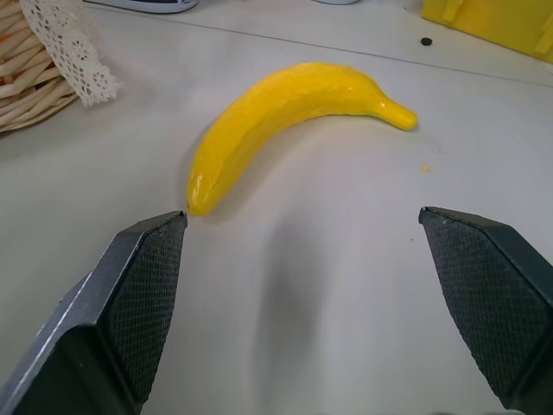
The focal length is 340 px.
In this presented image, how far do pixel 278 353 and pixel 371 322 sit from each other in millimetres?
42

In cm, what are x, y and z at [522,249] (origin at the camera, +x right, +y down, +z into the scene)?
(4.9, 0.8, 6.6)

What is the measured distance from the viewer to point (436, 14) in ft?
1.189

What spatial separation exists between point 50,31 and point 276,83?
5.24 inches

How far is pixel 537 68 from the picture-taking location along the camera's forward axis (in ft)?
1.076

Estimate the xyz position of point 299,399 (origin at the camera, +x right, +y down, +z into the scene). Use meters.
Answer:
(0.010, 0.071, 0.126)

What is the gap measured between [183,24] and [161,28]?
0.021 metres

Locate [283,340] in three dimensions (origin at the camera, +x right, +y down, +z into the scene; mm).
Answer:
(5, 55, 140)

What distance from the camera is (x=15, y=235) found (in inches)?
6.41

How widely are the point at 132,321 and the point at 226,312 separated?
86 mm

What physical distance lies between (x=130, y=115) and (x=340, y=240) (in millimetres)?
157

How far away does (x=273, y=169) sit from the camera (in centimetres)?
20.4

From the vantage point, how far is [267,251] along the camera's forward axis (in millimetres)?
169

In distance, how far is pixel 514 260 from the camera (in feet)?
0.211

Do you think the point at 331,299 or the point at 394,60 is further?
the point at 394,60

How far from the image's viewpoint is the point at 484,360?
0.236 feet

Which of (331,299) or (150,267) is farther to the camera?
(331,299)

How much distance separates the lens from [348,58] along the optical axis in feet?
0.997

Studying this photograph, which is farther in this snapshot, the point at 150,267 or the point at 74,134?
the point at 74,134

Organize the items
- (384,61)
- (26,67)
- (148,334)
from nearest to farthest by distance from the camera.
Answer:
(148,334) < (26,67) < (384,61)

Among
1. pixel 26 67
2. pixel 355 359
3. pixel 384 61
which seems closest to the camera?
pixel 355 359

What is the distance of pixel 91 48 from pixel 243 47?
131mm

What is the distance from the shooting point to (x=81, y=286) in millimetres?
61
